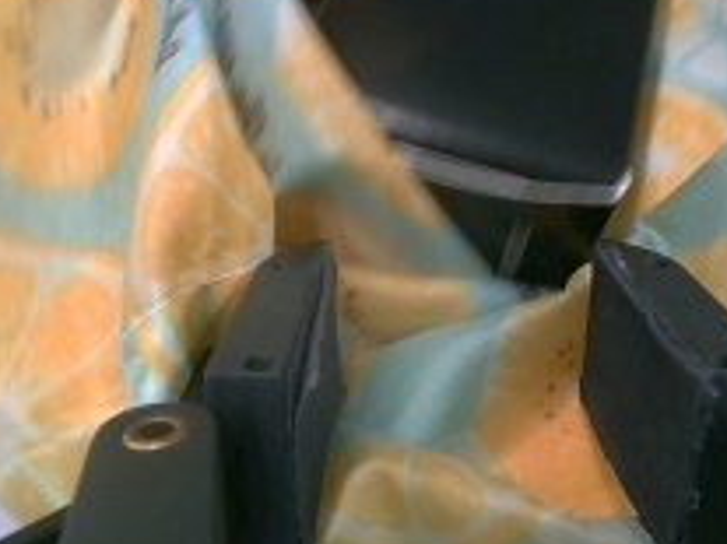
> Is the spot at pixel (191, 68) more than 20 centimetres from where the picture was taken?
no
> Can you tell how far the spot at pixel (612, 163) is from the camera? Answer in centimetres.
Close to 10.2 centimetres.
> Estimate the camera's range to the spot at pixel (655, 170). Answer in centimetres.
The depth is 17.0 centimetres.
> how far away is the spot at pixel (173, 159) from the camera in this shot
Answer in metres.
I'd say 0.083 metres.
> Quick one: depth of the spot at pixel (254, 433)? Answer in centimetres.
It's roughly 6.9 centimetres from the lens.
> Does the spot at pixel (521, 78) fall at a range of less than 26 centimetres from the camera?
yes
